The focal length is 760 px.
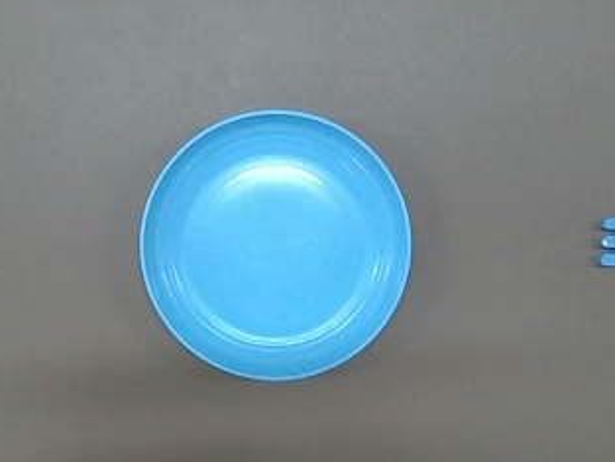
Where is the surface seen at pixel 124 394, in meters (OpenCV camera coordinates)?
(-0.143, 0.127, 0.577)

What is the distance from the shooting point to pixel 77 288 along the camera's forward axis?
22.43 inches

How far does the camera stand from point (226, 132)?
556mm

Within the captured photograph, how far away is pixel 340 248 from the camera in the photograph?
577mm

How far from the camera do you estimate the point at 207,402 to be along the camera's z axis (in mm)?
582

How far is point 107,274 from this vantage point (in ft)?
1.873

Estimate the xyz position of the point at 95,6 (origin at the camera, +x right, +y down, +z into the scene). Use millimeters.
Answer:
(-155, -162, 559)

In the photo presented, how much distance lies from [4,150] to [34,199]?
4.2 centimetres

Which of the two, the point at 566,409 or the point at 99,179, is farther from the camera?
the point at 566,409

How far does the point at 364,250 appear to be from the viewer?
22.71 inches

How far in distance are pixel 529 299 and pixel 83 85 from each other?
14.71 inches

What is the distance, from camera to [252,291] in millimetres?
574

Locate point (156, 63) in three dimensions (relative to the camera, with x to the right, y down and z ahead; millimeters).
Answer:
(-112, -122, 566)

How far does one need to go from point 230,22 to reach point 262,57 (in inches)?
1.34

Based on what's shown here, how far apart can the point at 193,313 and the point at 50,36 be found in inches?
9.00

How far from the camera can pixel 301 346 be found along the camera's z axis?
572 mm

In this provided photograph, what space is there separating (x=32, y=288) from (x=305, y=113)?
0.245 m

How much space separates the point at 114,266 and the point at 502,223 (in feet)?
0.969

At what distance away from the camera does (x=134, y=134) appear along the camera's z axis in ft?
1.861
